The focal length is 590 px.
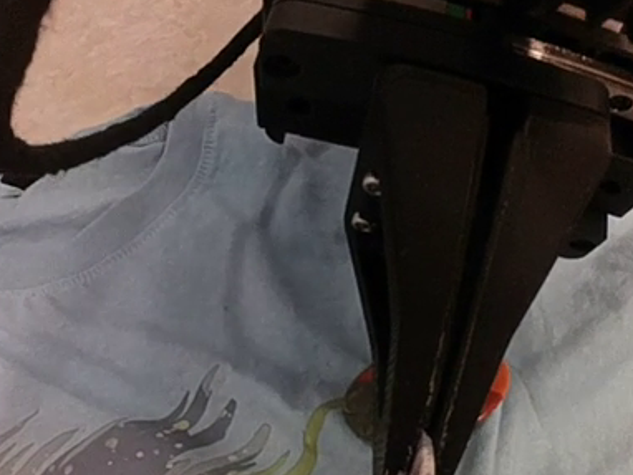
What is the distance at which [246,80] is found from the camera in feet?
1.024

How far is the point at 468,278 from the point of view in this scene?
0.098 m

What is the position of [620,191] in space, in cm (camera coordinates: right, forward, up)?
(7.4, 12.9, 1.3)

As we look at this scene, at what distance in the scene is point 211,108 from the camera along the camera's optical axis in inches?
11.23

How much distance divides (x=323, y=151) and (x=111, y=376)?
0.126 m

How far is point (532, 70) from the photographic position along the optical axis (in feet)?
0.334

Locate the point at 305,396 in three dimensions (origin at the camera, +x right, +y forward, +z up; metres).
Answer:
(-0.003, 0.171, -0.048)

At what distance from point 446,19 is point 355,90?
23mm

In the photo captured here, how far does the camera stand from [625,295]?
7.26 inches

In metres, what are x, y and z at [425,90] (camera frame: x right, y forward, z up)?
(0.019, 0.101, 0.026)

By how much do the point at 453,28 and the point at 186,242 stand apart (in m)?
0.146

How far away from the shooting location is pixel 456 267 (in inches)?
3.80

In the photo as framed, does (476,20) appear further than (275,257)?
No

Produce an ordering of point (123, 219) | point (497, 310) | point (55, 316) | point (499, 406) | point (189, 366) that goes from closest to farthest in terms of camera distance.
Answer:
point (497, 310), point (499, 406), point (189, 366), point (55, 316), point (123, 219)

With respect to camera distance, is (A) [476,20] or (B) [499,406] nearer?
(A) [476,20]

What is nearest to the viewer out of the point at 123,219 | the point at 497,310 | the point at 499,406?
the point at 497,310

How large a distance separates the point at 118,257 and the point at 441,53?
161mm

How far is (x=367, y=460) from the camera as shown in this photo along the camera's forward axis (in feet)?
0.506

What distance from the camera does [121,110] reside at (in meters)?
0.309

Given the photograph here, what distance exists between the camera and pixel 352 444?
0.519ft

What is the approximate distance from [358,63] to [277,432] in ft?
0.353

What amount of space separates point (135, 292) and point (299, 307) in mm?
62

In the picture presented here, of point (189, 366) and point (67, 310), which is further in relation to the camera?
point (67, 310)
